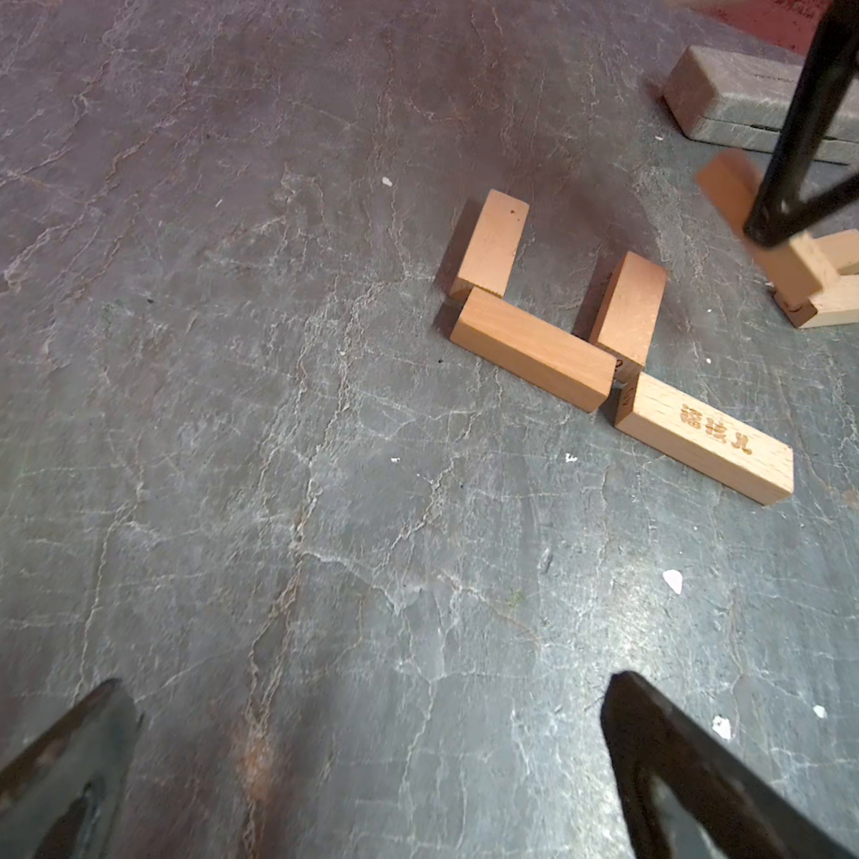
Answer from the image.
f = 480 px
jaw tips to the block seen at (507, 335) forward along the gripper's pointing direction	15.9 cm
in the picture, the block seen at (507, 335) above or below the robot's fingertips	above
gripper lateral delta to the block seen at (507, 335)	right by 6.4 cm
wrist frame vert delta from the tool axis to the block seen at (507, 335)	up by 2.1 cm
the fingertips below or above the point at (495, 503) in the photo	below
